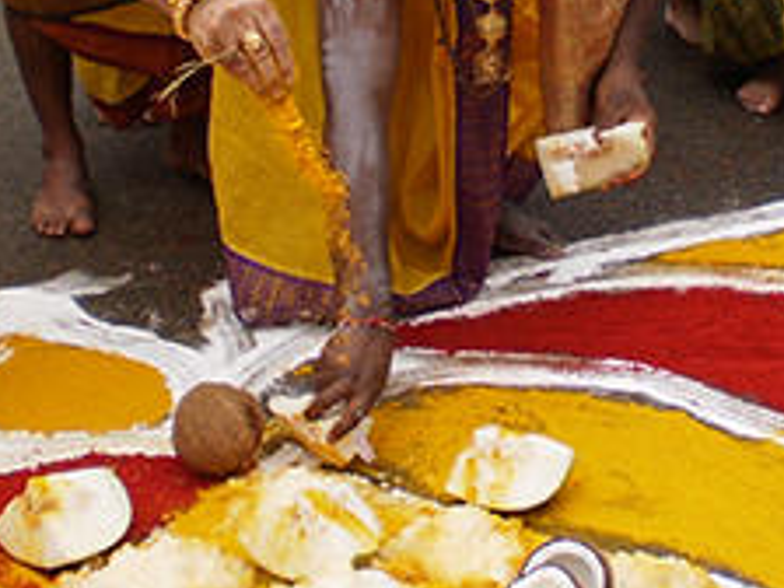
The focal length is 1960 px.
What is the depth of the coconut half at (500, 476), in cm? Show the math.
Edges: (449, 469), (572, 469)
Actual size ≈ 20.2 cm
Apparent size = 572 - 449 = 123 px
Distance = focal length · actual size / apparent size = 1960 · 20.2 / 123 = 321.9 cm
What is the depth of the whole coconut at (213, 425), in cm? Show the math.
Edges: (218, 382), (218, 480)
Actual size ≈ 16.5 cm
Apparent size = 480 - 382 = 98 px
Distance = focal length · actual size / apparent size = 1960 · 16.5 / 98 = 330.0 cm
